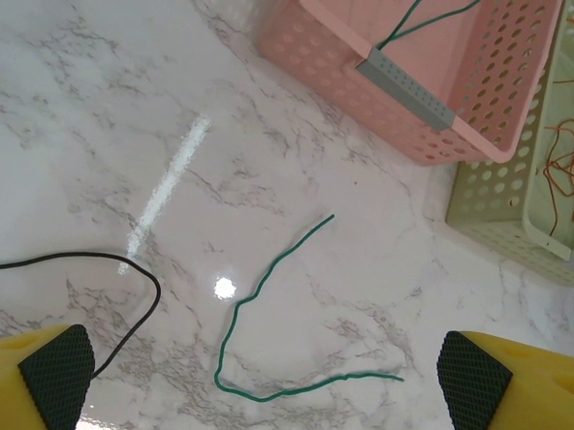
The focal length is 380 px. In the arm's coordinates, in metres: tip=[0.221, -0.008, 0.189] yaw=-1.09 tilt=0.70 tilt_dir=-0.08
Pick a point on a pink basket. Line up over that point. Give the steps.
Pink basket: at (478, 58)
Going straight down, the gripper lands at: (161, 291)
Error right in the picture: about 0.289 m
Error up in the picture: about 0.218 m
Picture right, in the arm's axes = (cos(yaw), sin(yaw)) = (cos(-1.09), sin(-1.09)) = (0.462, -0.887)
Picture up, in the arm's axes = (-sin(yaw), cos(yaw)) = (0.887, 0.462)
Move = error right * picture right + error up * picture up = 0.289 * (0.462, -0.887) + 0.218 * (0.887, 0.462) = (0.327, -0.156) m
New position = tip + move = (0.221, -0.008) + (0.327, -0.156) = (0.548, -0.164) m
Distance to move = sqrt(0.327^2 + (-0.156)^2) = 0.362 m
Lined up before moving (within 0.02 m)? 0.362 >= 0.02, so no
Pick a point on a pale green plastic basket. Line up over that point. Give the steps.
Pale green plastic basket: at (501, 203)
Going straight down, the gripper lands at: (161, 291)
Error right in the picture: about 0.261 m
Error up in the picture: about 0.069 m
Picture right, in the arm's axes = (cos(yaw), sin(yaw)) = (cos(-1.09), sin(-1.09)) = (0.462, -0.887)
Picture up, in the arm's axes = (-sin(yaw), cos(yaw)) = (0.887, 0.462)
Move = error right * picture right + error up * picture up = 0.261 * (0.462, -0.887) + 0.069 * (0.887, 0.462) = (0.182, -0.200) m
New position = tip + move = (0.221, -0.008) + (0.182, -0.200) = (0.403, -0.208) m
Distance to move = sqrt(0.182^2 + (-0.200)^2) = 0.270 m
Lined up before moving (within 0.02 m)? 0.270 >= 0.02, so no
